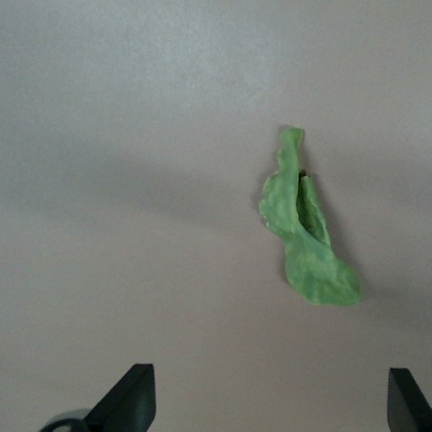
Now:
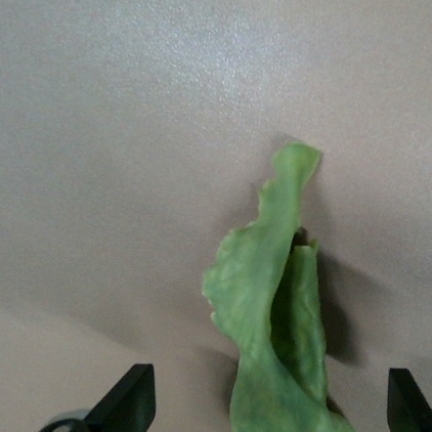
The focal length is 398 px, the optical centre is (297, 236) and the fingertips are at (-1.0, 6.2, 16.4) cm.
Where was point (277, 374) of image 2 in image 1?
[306, 236]
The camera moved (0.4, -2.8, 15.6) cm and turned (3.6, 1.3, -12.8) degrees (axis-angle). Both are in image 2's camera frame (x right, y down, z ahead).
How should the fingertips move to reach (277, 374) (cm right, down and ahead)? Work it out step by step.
Same point in image 1: (306, 236)
Lens distortion: small
Corrected for the turn = (306, 236) rotated by (-3.6, -1.3, 12.8) degrees = (294, 262)
Disparity in y = 262 - 374 = -112 px
Pixels from centre = 262 - 236 = 26 px
Depth = (focal length * move down - pixels from centre * move ahead) / disparity = (398 * (-2.8) - 26 * 15.6) / (-112) = (-1114.4 - 405.6) / (-112) = -1520 / (-112) = 13.6 cm
Right of the camera = (x - centre x) * depth / focal length = (277 - 297) * 13.6 / 398 = -0.7 cm
Down from the camera = (y - centre y) * depth / focal length = (374 - 236) * 13.6 / 398 = 4.7 cm
From the fingertips = (right, down, depth) - fingertips = (-0.7, 4.7, 13.6) - (-1.0, 6.2, 16.4) = (0.3, -1.5, -2.8) cm
Between the fingers? maybe
